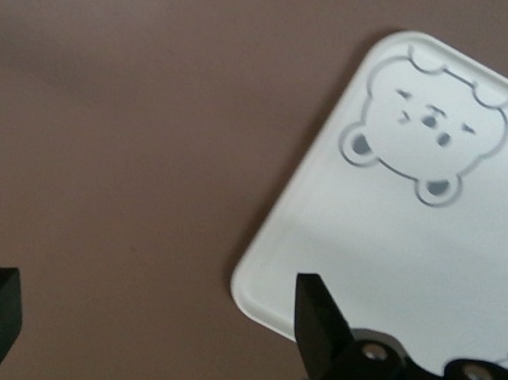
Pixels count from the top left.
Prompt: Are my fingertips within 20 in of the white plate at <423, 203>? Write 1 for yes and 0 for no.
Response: 1

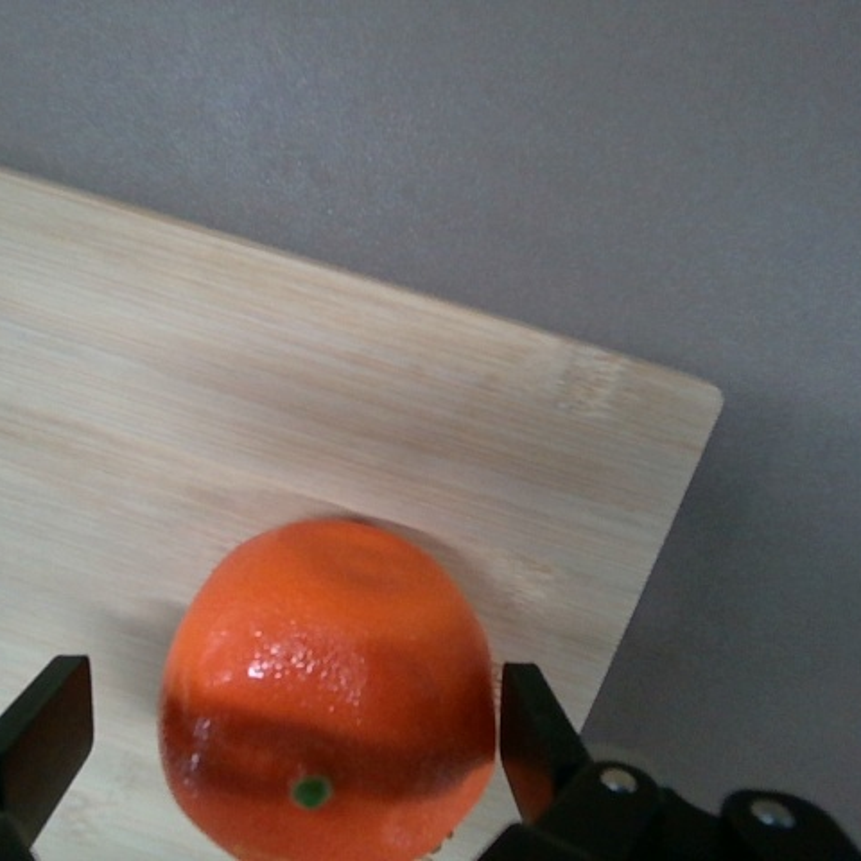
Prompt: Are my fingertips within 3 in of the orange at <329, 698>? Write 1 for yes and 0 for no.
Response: 1

